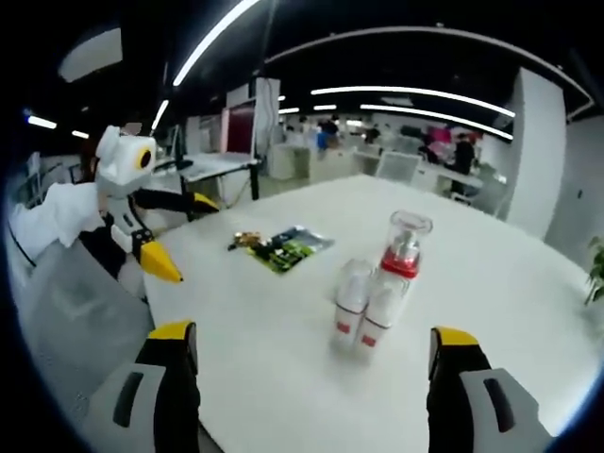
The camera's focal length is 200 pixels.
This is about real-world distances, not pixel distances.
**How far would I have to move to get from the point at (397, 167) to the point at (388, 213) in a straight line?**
Estimated: 1.32m.

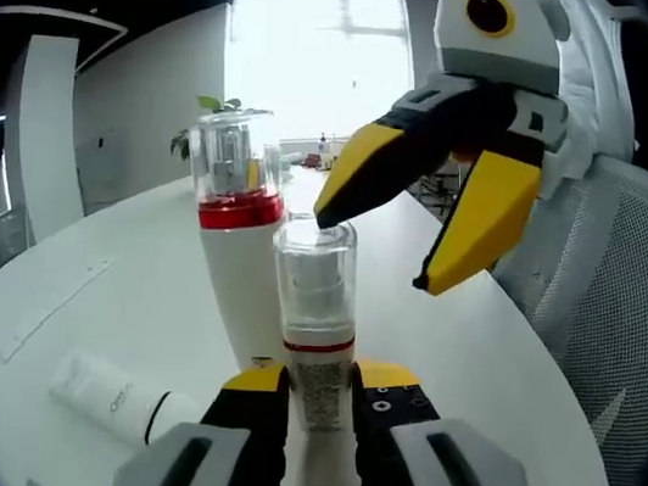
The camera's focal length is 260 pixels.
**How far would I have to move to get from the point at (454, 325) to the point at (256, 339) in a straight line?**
Estimated: 0.18m.

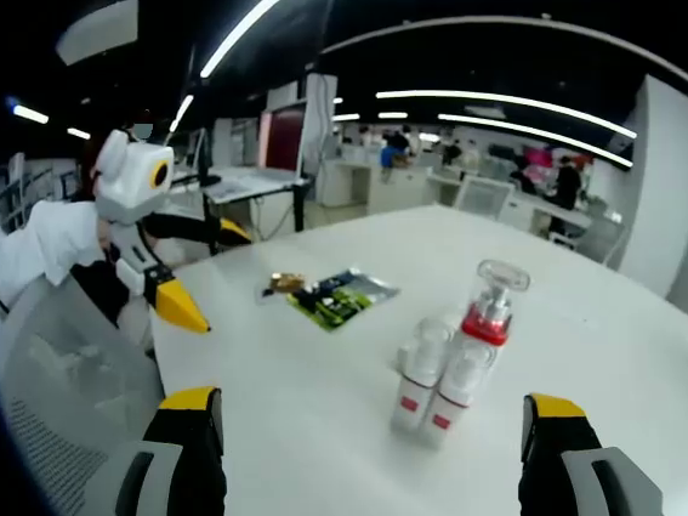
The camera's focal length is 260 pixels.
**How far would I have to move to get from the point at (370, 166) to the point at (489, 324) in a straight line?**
Estimated: 3.02m.

